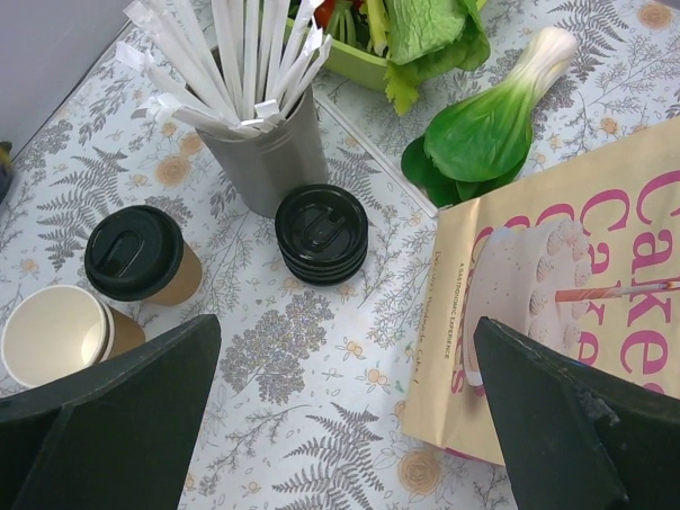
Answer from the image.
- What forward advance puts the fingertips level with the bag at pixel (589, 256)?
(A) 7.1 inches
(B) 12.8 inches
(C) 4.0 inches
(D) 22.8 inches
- (C) 4.0 inches
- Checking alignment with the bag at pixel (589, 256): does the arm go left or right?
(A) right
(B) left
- (A) right
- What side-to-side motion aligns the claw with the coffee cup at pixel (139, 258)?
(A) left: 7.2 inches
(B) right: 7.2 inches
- (A) left: 7.2 inches
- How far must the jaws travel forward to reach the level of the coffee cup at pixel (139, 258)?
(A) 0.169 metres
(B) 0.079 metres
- (A) 0.169 metres
